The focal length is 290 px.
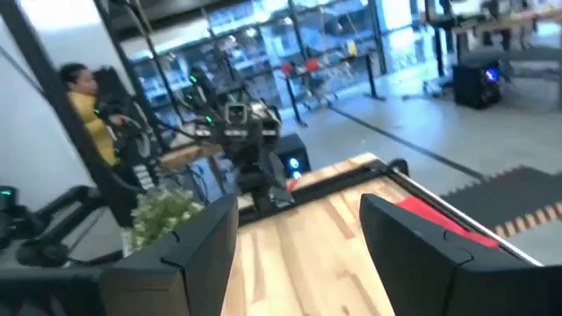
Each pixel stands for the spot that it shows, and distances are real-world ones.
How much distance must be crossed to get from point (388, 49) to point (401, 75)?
45.0 centimetres

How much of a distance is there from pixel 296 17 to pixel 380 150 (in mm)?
2531

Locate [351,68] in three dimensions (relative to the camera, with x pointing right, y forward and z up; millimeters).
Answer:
(1114, 4463, 1428)

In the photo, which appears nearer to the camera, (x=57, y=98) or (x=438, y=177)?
(x=57, y=98)

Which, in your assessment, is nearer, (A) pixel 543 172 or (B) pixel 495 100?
(A) pixel 543 172

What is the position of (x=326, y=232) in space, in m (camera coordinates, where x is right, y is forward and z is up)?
(0.108, 0.678, -0.174)

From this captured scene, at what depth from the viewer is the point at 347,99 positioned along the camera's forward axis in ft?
15.424

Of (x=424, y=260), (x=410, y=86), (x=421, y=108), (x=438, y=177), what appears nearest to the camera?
(x=424, y=260)

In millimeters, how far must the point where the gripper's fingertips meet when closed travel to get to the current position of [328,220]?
632

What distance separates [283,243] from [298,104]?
4037mm

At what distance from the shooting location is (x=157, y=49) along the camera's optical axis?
14.108 feet

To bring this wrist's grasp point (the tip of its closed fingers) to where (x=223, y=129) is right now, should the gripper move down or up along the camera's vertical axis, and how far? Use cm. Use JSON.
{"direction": "up", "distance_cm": 8.2}

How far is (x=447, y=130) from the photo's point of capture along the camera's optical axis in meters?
2.788

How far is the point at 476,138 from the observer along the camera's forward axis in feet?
8.173

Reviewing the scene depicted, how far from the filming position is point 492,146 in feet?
7.563

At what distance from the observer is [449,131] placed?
2.757m

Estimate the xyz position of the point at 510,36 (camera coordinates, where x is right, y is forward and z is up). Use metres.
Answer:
(2.211, 2.711, 1.179)

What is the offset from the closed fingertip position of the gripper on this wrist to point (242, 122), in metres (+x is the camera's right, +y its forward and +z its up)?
(-0.096, 0.534, 0.101)

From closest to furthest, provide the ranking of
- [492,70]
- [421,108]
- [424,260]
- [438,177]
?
[424,260]
[438,177]
[492,70]
[421,108]

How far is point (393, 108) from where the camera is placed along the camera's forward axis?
12.399ft

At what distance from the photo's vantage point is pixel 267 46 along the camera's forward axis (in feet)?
14.222

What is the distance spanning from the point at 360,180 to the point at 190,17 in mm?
4379

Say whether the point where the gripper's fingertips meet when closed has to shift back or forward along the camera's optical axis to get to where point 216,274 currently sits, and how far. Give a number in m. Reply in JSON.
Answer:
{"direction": "back", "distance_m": 0.031}

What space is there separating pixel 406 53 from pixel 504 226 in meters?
3.493

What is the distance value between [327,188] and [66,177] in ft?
10.577

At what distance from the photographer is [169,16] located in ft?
13.950
